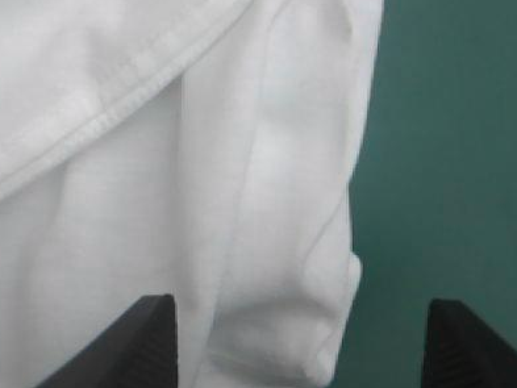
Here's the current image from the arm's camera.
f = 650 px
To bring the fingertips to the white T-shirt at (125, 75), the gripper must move 4 centimetres to the left, 4 centimetres up and 5 centimetres forward.
